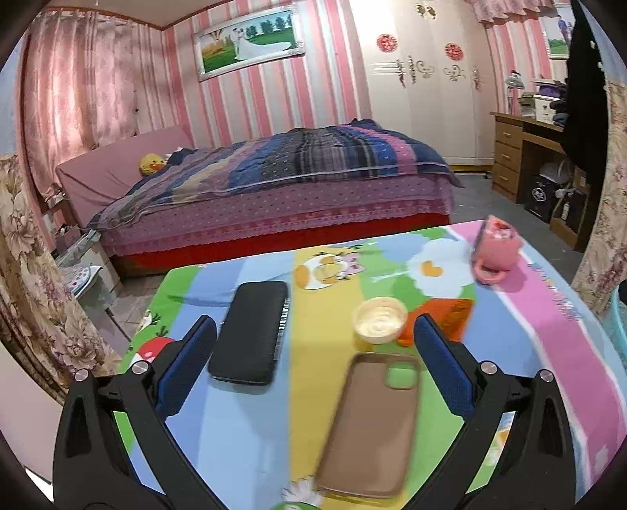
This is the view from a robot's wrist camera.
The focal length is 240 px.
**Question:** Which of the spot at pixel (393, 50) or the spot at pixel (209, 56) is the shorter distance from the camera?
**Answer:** the spot at pixel (393, 50)

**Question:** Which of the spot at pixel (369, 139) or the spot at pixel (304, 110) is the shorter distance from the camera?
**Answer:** the spot at pixel (369, 139)

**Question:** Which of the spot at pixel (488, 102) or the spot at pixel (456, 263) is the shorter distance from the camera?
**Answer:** the spot at pixel (456, 263)

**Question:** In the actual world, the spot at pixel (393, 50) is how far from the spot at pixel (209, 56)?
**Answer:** ~214 cm

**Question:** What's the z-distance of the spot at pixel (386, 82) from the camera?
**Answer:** ~182 cm

